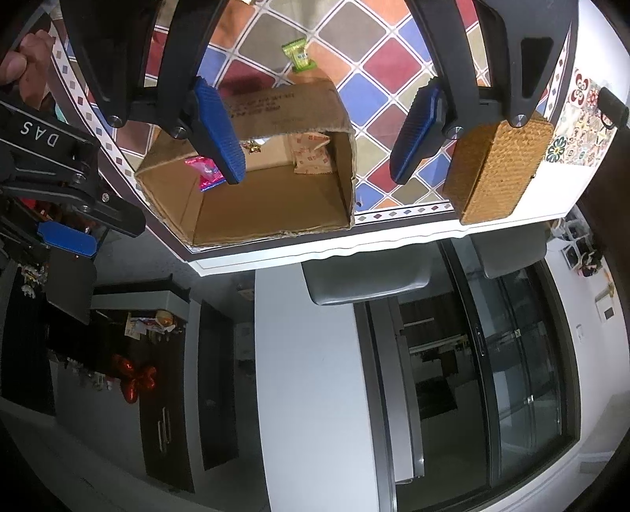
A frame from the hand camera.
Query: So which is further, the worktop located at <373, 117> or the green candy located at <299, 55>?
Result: The worktop
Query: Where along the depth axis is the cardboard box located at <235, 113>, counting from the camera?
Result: ~22.6cm
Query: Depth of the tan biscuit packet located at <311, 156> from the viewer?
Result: ~32.8cm
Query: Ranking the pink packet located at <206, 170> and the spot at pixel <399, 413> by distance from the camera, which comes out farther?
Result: The spot at pixel <399, 413>
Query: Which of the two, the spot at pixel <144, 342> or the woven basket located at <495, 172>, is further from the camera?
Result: The spot at pixel <144, 342>
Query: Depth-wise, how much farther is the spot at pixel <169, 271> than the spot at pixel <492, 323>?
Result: ~78.8cm
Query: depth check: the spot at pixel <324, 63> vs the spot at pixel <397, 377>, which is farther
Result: The spot at pixel <397, 377>
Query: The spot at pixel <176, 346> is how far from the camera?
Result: ~201.1cm
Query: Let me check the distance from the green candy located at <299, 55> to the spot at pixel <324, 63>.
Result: ~3.8cm
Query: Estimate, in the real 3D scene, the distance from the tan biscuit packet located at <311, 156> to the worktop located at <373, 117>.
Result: ~11.8cm
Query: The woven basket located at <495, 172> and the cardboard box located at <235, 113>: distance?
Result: ~39.9cm
